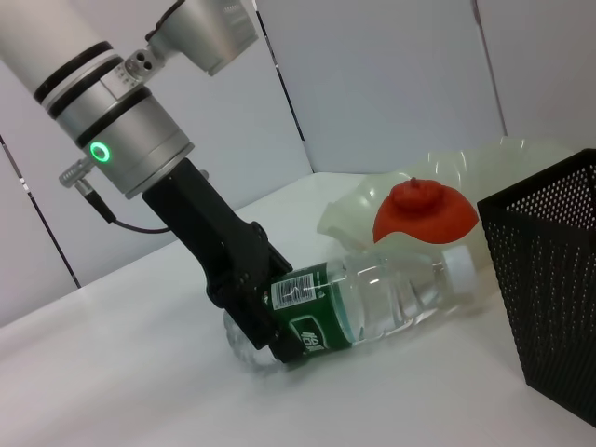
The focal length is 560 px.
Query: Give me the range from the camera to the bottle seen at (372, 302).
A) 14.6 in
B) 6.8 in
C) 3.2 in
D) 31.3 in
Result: A
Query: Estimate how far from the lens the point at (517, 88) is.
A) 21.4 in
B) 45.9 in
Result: A
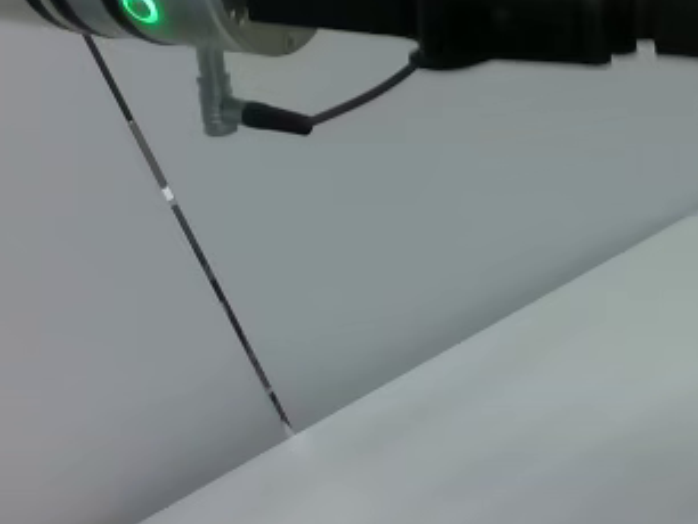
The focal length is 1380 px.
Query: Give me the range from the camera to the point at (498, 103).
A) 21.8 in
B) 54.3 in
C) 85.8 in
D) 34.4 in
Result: D
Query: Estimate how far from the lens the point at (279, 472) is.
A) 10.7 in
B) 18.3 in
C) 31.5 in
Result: C
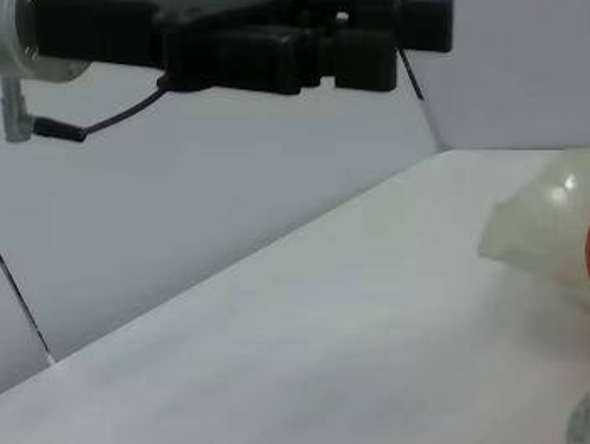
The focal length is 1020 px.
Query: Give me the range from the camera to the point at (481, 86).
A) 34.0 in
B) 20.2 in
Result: A
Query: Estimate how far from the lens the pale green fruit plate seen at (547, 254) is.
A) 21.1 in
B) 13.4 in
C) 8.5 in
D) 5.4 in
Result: A
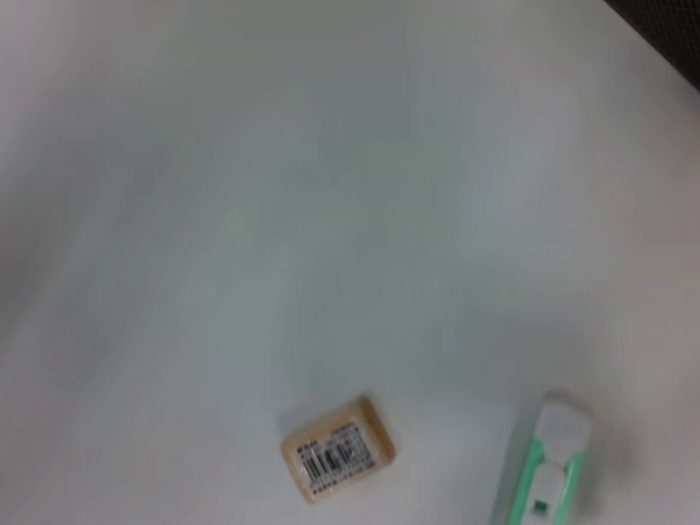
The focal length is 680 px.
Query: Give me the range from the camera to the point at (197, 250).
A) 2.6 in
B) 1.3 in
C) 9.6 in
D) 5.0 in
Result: C
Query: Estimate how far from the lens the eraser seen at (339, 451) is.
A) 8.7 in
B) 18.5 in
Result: A
